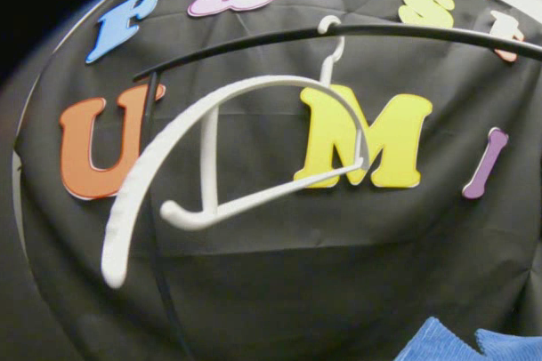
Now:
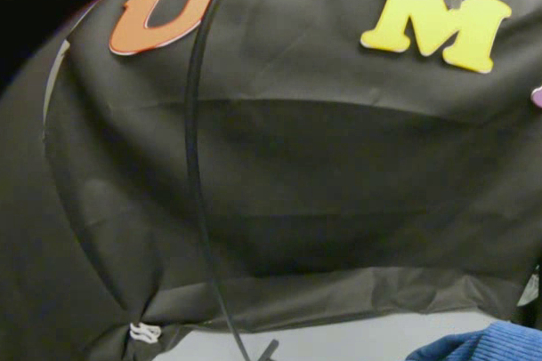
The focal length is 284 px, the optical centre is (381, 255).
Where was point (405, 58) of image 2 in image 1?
[338, 190]
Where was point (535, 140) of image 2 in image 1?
[475, 229]
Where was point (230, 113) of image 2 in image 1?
[196, 264]
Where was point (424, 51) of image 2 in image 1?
[354, 180]
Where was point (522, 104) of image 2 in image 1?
[456, 201]
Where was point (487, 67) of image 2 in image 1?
[415, 180]
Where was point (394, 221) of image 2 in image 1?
[357, 330]
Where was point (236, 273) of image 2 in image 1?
out of view
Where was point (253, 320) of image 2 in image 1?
out of view
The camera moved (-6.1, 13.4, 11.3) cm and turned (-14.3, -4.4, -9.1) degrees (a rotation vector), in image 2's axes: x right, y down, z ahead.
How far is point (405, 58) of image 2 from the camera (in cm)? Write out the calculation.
Match in image 1: (338, 190)
Lens distortion: too large to triangulate
Depth ≈ 42.7 cm
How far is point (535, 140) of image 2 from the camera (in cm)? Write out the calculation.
Match in image 1: (475, 229)
Lens distortion: too large to triangulate
Depth ≈ 64.8 cm
